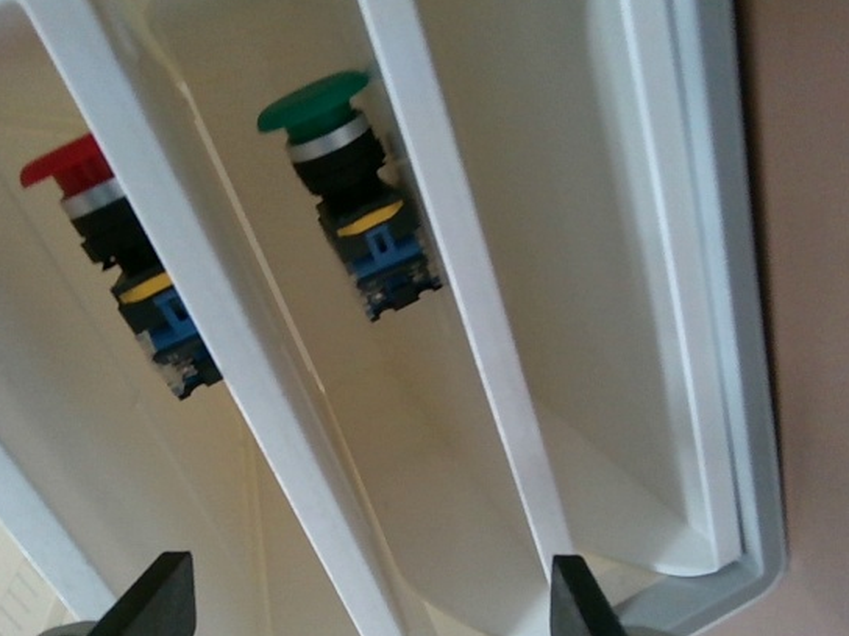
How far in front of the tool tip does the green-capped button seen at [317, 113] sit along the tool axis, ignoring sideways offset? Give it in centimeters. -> The green-capped button seen at [317, 113]: 3.1 cm.
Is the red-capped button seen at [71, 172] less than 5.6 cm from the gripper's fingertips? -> no
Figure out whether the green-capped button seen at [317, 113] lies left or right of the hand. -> Hmm, left.
